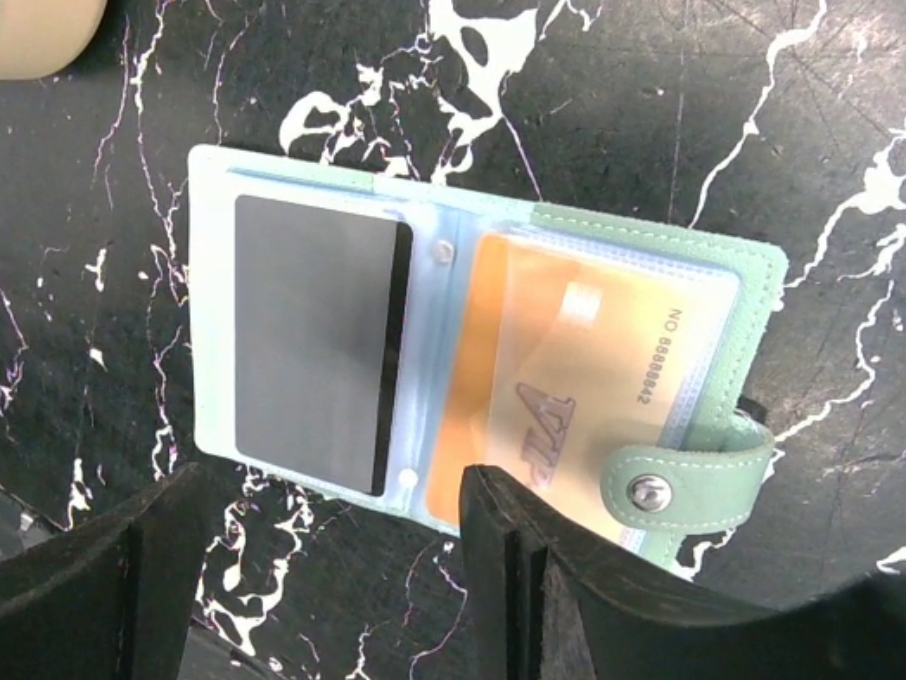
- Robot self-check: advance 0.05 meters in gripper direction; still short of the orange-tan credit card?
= No
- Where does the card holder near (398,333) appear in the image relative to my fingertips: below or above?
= Above
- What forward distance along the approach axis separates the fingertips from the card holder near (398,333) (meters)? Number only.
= 0.052
